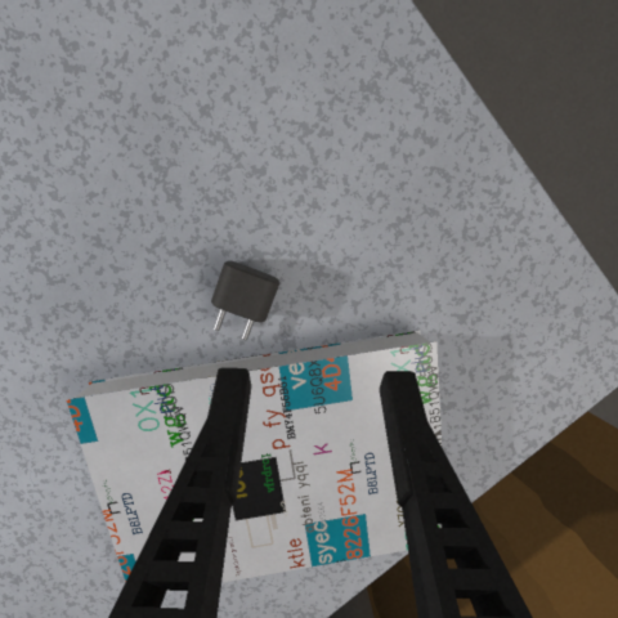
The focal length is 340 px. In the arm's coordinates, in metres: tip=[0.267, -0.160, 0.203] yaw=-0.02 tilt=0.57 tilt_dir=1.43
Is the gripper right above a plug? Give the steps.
Plug: at (243, 294)
Where the gripper would land: (294, 299)
Offset right in the picture ≈ -0.032 m
Offset up in the picture ≈ 0.008 m
Picture right, in the arm's axes = (cos(yaw), sin(yaw)) = (cos(-0.02), sin(-0.02)) = (1.000, -0.020)
Picture up, in the arm's axes = (-sin(yaw), cos(yaw)) = (0.020, 1.000)
Move = offset right × picture right + offset up × picture up = -0.032 × (1.000, -0.020) + 0.008 × (0.020, 1.000) = (-0.032, 0.009) m
Goal = tip + move = (0.267, -0.160) + (-0.032, 0.009) = (0.235, -0.151) m
Distance to move = √((-0.032)² + 0.009²) = 0.033 m
Lined up (within 0.02 m)? 0.033 ≥ 0.02, so no
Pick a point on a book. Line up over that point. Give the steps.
Book: at (290, 456)
Where the gripper would land: (294, 299)
Offset right in the picture ≈ -0.003 m
Offset up in the picture ≈ -0.103 m
Picture right, in the arm's axes = (cos(yaw), sin(yaw)) = (cos(-0.02), sin(-0.02)) = (1.000, -0.020)
Picture up, in the arm's axes = (-sin(yaw), cos(yaw)) = (0.020, 1.000)
Move = offset right × picture right + offset up × picture up = -0.003 × (1.000, -0.020) + (-0.103) × (0.020, 1.000) = (-0.005, -0.103) m
Goal = tip + move = (0.267, -0.160) + (-0.005, -0.103) = (0.262, -0.263) m
Distance to move = √((-0.005)² + (-0.103)²) = 0.103 m
Already lined up (within 0.02 m)? 0.103 ≥ 0.02, so no
